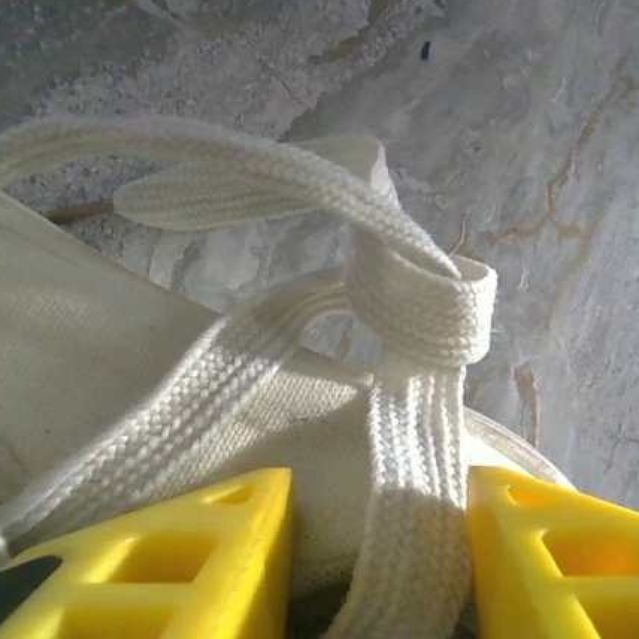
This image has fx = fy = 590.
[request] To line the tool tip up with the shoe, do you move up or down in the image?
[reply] up
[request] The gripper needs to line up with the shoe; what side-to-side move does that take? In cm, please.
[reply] 4.8 centimetres left
